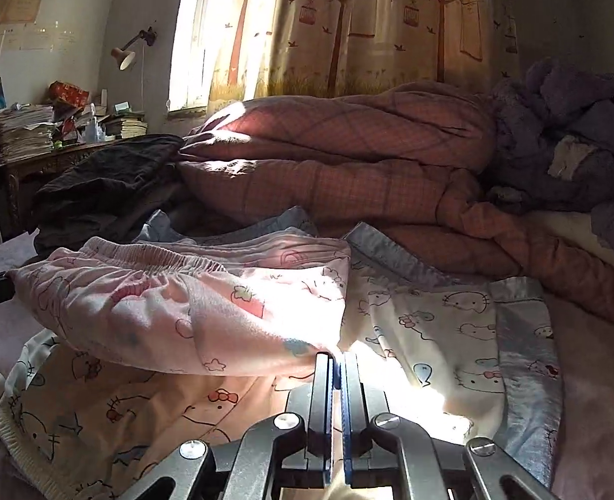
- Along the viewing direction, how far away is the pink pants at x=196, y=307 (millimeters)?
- 150 mm
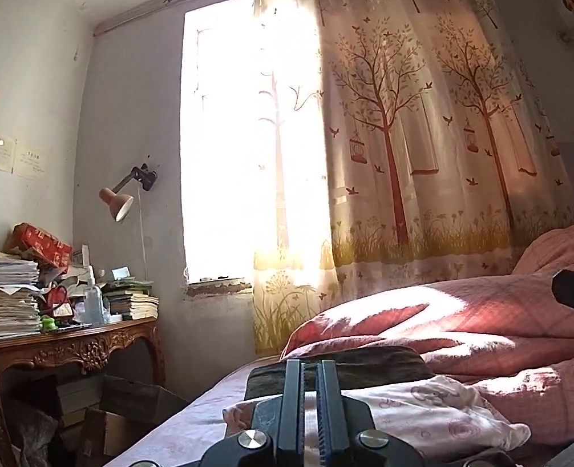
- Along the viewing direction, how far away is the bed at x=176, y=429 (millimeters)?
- 644 mm
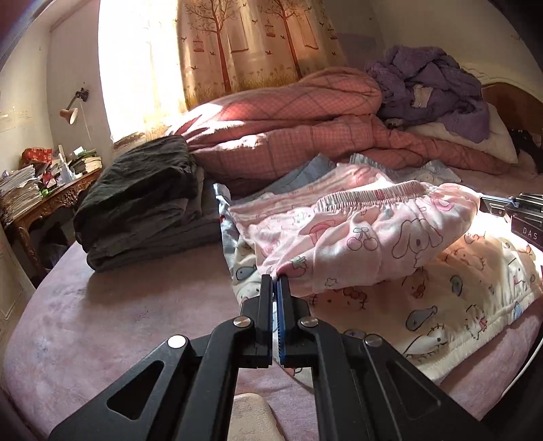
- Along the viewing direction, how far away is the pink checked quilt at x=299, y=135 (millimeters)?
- 444 mm
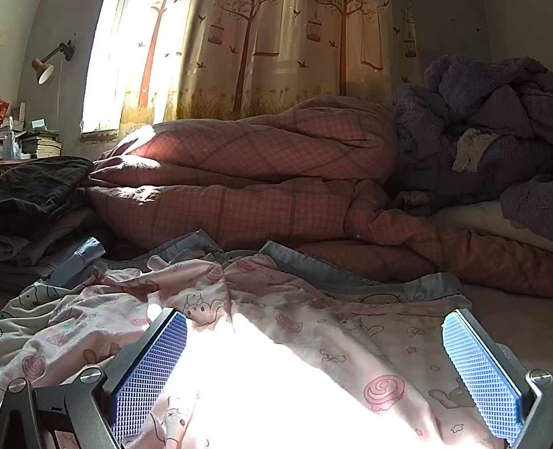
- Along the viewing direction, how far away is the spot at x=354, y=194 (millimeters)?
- 520 mm
